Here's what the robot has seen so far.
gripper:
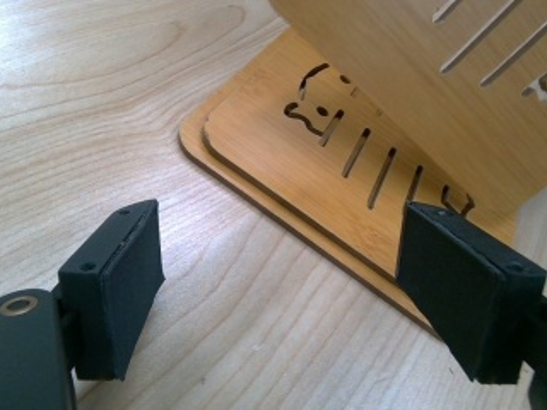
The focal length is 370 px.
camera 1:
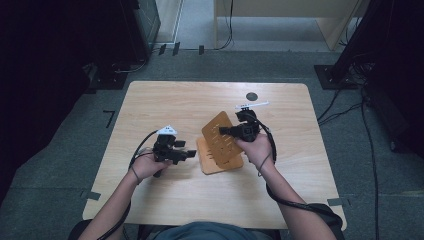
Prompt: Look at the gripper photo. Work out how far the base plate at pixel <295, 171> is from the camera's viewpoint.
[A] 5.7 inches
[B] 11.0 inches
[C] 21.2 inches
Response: A

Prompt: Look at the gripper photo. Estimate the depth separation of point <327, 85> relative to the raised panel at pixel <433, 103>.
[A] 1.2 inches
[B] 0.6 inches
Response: A

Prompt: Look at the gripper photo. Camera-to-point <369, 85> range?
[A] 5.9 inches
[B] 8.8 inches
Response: A

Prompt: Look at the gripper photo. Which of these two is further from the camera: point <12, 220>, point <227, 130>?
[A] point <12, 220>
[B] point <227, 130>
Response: B

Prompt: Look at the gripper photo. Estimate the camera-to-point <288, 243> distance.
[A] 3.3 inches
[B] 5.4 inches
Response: B

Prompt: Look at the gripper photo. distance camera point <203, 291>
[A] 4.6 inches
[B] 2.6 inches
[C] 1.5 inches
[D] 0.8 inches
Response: A

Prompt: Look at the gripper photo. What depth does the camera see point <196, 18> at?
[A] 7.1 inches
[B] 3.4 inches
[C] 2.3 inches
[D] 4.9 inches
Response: A

